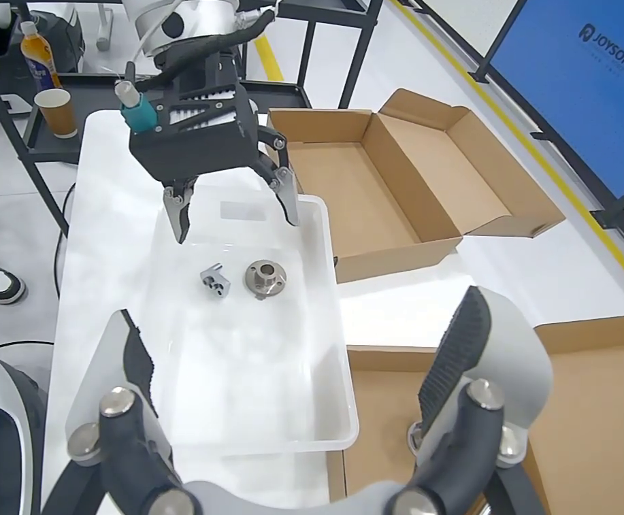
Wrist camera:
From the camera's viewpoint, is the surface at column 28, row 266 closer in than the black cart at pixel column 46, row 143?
no

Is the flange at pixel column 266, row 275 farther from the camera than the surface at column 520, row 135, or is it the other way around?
the surface at column 520, row 135

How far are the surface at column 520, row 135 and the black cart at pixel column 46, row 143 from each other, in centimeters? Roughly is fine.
approx. 251 centimeters

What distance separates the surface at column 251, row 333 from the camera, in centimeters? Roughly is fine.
approx. 39 centimeters

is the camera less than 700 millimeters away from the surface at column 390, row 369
yes

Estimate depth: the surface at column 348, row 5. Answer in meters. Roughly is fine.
approx. 0.76 meters

